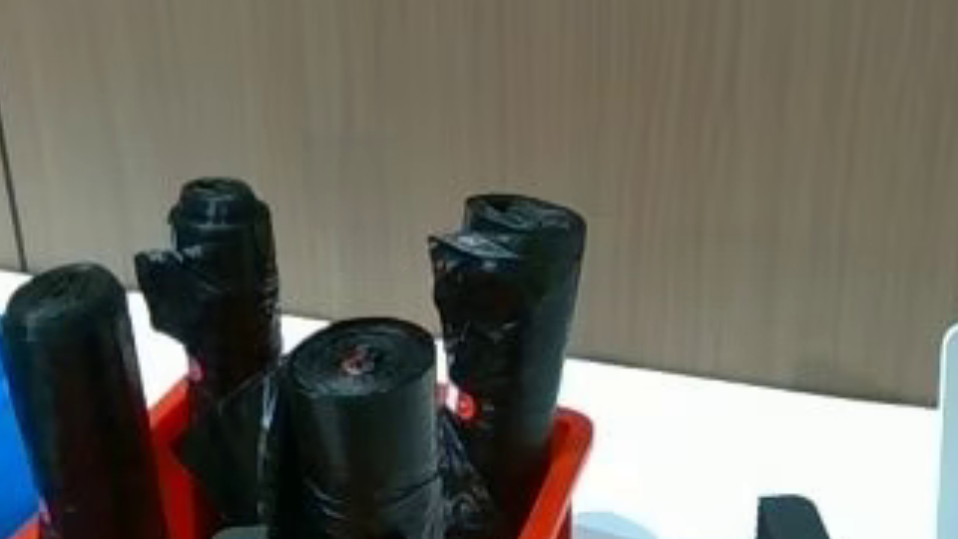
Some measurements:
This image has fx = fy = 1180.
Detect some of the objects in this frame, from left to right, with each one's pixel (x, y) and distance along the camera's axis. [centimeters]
- black garbage bag roll: [214, 288], 45.2 cm
- black garbage bag roll: [504, 282], 42.1 cm

